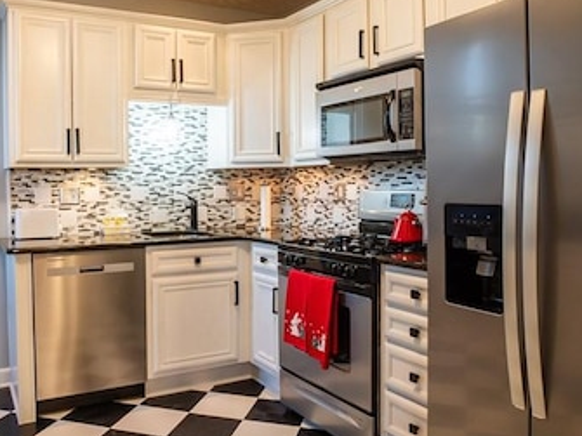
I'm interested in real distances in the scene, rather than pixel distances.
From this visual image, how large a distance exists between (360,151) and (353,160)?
29 cm

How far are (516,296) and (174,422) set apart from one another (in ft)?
6.37

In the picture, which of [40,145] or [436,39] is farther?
[40,145]

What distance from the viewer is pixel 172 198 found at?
3763 mm

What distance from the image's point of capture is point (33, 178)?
3.27 meters

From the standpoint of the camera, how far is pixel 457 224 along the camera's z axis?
1.79 metres

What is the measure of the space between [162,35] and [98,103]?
1.97 ft

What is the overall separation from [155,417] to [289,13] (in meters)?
2.92

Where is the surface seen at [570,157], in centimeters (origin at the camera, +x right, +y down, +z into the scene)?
(70, -16, 147)

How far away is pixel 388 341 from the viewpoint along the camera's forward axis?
93.8 inches

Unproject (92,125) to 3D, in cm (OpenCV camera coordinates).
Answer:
(-118, -55, 318)

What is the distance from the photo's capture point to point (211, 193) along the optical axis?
3903mm

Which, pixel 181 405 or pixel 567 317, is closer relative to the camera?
pixel 567 317

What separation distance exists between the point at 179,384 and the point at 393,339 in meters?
1.52

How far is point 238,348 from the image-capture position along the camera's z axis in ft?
11.3

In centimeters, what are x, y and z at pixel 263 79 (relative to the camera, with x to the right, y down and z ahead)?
(-19, -90, 355)

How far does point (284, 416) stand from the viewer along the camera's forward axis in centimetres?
298

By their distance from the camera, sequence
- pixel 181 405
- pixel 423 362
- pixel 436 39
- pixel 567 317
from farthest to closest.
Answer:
pixel 181 405 > pixel 423 362 > pixel 436 39 > pixel 567 317

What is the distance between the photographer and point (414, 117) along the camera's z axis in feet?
8.35

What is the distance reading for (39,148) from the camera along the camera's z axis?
3.03 metres

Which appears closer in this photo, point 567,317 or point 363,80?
point 567,317

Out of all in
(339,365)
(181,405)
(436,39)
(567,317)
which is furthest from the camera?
(181,405)

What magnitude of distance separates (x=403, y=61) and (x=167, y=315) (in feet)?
6.17
